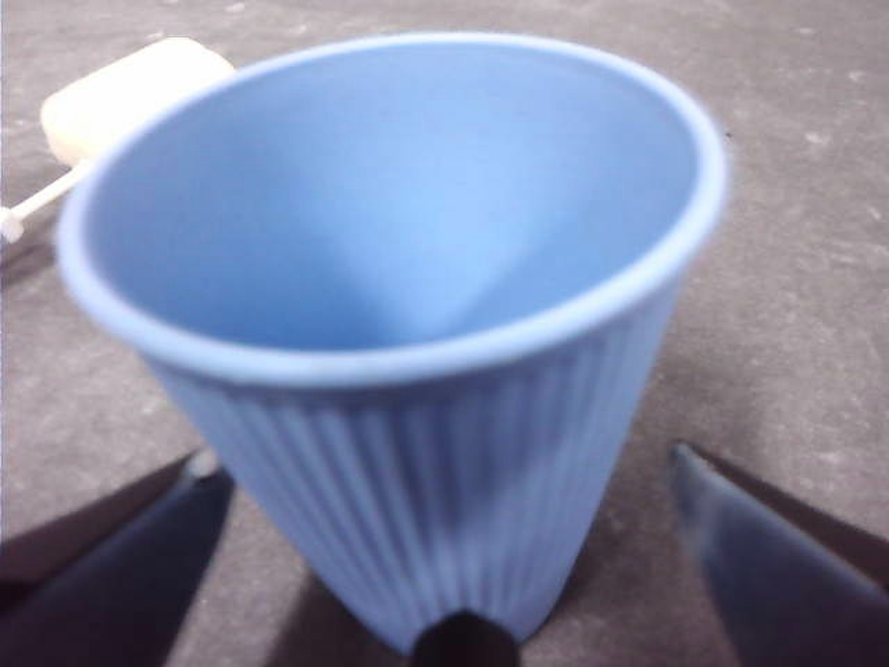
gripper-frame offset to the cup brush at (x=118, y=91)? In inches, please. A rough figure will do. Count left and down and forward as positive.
6, -3, 7
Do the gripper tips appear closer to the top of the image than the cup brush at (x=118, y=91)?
no
